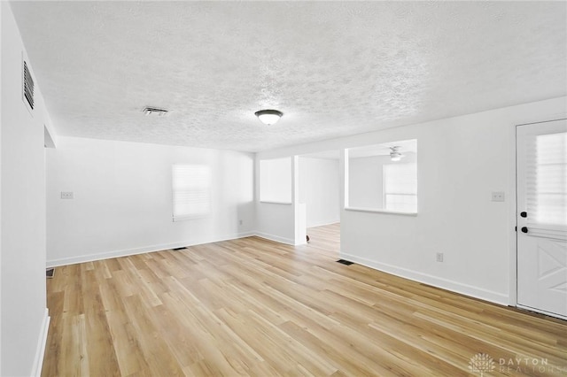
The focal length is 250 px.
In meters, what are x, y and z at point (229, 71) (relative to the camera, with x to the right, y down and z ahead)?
(-0.45, -0.98, 2.12)

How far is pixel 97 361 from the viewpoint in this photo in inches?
84.3

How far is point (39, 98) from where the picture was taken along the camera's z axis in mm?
2447

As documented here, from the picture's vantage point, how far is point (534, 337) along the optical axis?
2416mm

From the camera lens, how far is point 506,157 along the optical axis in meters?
3.13

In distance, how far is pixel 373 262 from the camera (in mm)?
4500

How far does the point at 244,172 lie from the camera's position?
725 centimetres

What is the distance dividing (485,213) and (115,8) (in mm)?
4240

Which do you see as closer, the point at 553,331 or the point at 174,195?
the point at 553,331

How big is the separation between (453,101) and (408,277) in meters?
2.63

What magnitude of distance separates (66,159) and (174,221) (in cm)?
238

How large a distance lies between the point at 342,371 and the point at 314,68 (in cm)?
244

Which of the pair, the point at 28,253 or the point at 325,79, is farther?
the point at 325,79

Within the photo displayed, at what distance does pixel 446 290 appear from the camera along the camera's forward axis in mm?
3539

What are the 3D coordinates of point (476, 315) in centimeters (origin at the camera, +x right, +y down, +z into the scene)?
(216, 142, 284)

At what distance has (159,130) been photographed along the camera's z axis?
4320 millimetres

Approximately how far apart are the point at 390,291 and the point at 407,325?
0.89 m

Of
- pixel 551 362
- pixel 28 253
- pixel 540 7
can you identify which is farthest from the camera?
pixel 551 362

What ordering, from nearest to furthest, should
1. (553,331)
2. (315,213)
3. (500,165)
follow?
(553,331)
(500,165)
(315,213)

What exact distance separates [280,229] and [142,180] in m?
3.44

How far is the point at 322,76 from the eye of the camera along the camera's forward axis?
225 centimetres

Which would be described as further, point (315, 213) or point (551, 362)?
point (315, 213)

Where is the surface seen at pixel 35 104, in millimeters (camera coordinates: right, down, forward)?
(-2095, -708, 2146)
